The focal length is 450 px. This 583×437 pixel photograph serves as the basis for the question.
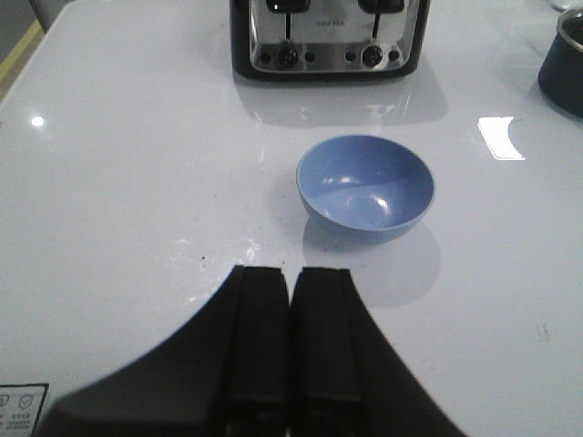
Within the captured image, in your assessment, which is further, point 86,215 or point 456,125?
point 456,125

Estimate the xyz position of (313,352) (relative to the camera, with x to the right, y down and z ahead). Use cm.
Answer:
(0.4, 2.8, 8.2)

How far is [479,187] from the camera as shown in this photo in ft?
1.665

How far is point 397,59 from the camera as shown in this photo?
2.026 ft

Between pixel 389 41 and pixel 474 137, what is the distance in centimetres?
17.0

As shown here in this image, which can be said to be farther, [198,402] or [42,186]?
[42,186]

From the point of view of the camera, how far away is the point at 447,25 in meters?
0.771

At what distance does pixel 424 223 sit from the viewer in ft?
1.546

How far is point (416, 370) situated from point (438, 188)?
21.6 cm

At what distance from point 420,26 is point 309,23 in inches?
5.76

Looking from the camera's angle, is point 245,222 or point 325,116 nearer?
point 245,222

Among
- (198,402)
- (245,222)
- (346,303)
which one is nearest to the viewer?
(198,402)

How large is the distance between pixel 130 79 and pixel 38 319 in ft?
1.234

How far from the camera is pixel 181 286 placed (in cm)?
41.4

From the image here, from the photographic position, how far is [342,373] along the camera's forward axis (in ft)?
0.251

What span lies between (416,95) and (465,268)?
0.952 ft

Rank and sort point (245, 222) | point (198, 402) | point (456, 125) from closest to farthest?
point (198, 402) < point (245, 222) < point (456, 125)

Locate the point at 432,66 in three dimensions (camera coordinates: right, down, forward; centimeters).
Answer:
(21.2, -19.9, 68.2)

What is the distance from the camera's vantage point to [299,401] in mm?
73

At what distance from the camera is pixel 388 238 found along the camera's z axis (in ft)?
1.353

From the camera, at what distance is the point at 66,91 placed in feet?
2.047

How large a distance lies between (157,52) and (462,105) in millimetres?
462

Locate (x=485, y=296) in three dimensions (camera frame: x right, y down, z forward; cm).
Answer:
(17.8, 9.0, 41.2)
